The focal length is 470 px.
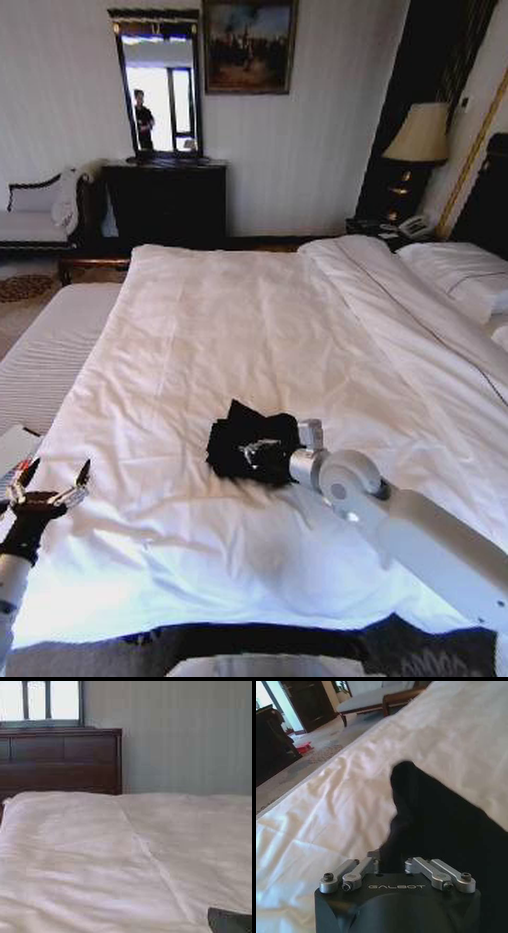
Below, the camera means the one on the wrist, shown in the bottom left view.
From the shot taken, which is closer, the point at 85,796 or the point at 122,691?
the point at 85,796

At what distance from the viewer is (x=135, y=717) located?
3675 mm

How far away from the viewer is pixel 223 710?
377.2 cm

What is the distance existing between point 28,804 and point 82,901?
0.92m

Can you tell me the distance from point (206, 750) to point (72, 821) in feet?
9.13

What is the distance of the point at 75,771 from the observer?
318.3cm

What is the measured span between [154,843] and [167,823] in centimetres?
22.8

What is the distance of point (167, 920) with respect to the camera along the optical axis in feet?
1.83

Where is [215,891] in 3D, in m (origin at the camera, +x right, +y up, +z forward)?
(0.121, -0.116, 0.658)

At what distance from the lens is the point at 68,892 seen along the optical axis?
0.66m

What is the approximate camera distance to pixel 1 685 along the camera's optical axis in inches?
136.09

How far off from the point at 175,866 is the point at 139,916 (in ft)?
0.65

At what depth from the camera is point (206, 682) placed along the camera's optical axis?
3.72 meters

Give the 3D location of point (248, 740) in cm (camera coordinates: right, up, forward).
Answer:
(95.9, 52.6, 383.4)

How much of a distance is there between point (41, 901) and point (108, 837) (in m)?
0.37

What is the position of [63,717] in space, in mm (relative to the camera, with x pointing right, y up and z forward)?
(-475, 681, 3570)

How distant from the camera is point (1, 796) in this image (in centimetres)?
314.0

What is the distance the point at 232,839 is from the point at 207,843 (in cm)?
8.0

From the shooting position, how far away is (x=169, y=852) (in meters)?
0.85
